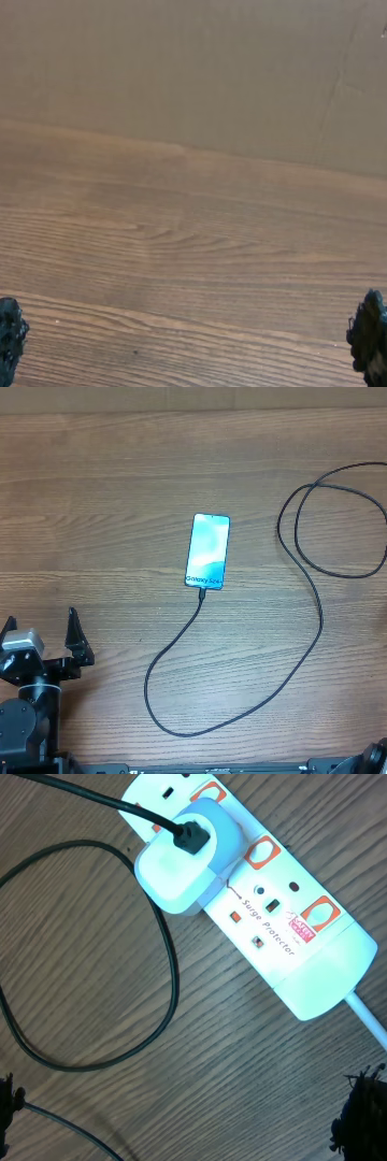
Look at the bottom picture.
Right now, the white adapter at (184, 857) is 15.0 centimetres from the gripper tips.
